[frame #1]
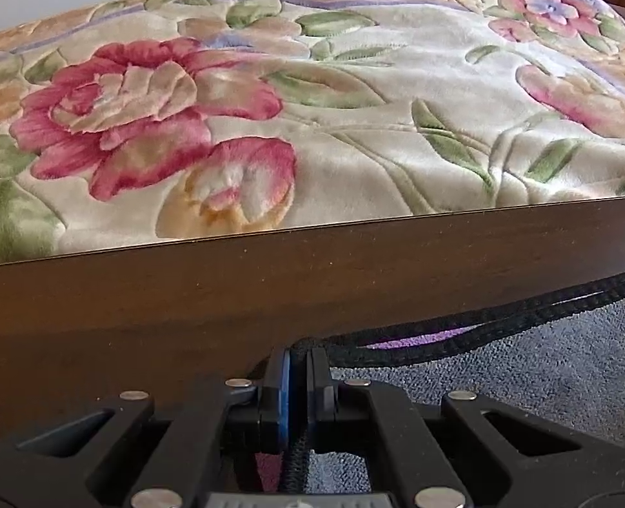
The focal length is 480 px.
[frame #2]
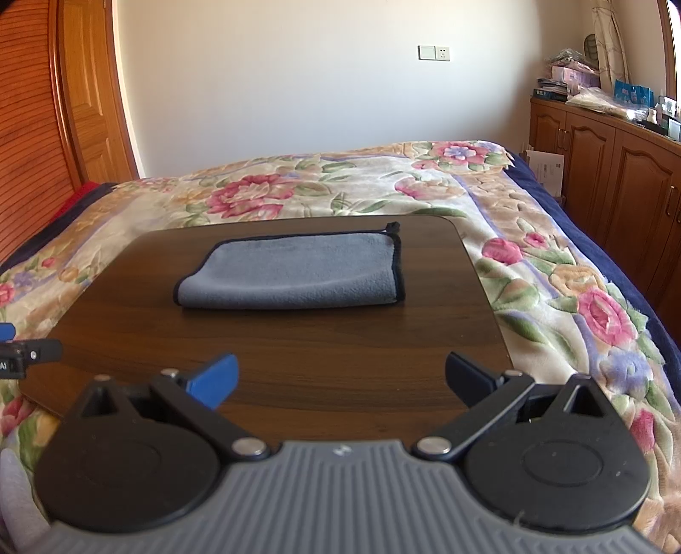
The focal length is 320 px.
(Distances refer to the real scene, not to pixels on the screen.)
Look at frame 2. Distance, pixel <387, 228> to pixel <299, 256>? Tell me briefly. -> ~153 millimetres
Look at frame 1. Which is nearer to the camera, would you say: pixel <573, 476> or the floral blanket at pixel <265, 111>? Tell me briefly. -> That would be pixel <573, 476>.
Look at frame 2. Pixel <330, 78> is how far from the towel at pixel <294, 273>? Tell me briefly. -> That's roughly 1449 millimetres.
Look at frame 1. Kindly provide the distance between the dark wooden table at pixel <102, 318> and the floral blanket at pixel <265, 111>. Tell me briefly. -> approx 235 millimetres
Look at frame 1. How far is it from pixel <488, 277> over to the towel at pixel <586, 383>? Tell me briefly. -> About 77 millimetres, straight-line.
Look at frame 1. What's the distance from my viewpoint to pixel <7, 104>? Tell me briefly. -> Roughly 406 millimetres from the viewpoint.
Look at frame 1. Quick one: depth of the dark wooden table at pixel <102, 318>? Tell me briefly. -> About 214 millimetres.
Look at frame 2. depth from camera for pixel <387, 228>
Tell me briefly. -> Roughly 501 millimetres.
